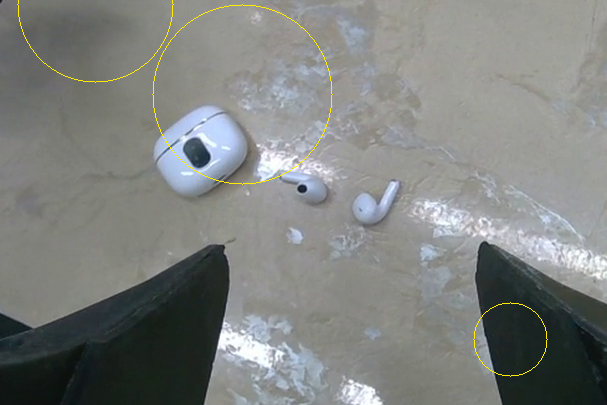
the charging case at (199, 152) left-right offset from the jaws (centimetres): left 8.8
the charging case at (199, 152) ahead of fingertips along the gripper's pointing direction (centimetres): 11.7
